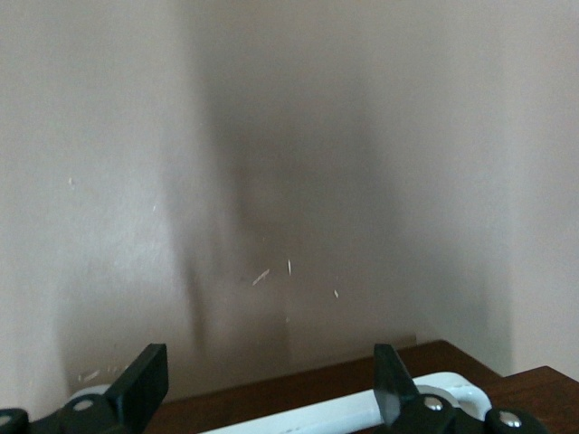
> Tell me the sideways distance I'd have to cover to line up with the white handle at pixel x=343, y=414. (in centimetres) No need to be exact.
4 cm to the right
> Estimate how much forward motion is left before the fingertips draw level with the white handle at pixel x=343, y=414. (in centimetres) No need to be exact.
Approx. 2 cm
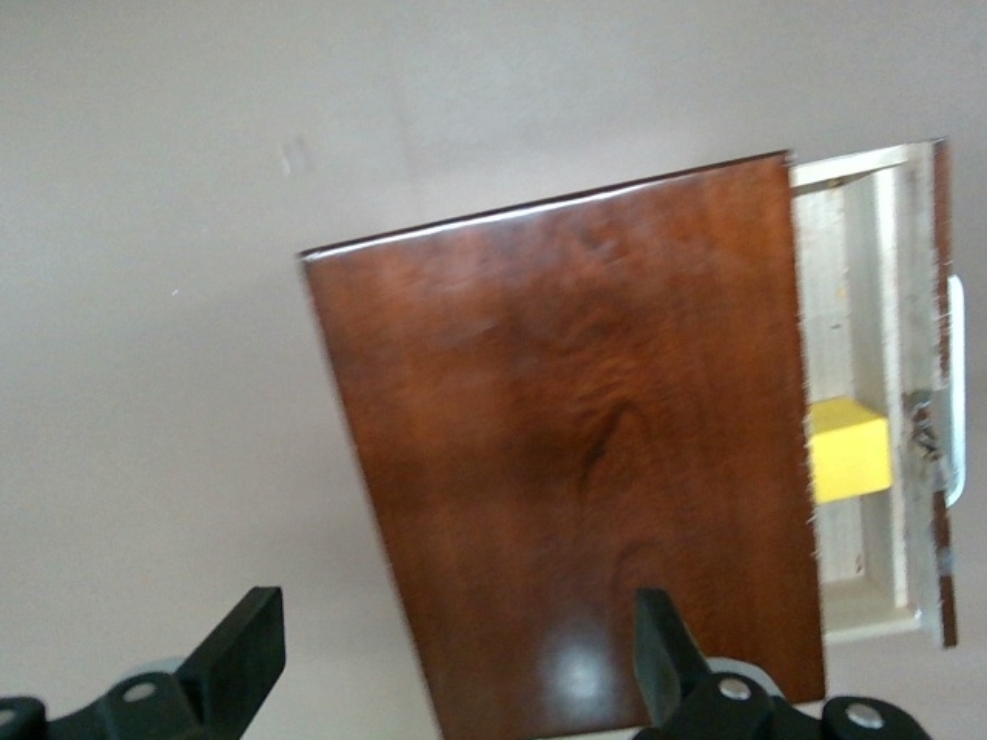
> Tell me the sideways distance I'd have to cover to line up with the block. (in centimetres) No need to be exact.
23 cm to the right
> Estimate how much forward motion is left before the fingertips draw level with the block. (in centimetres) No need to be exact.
Approx. 21 cm
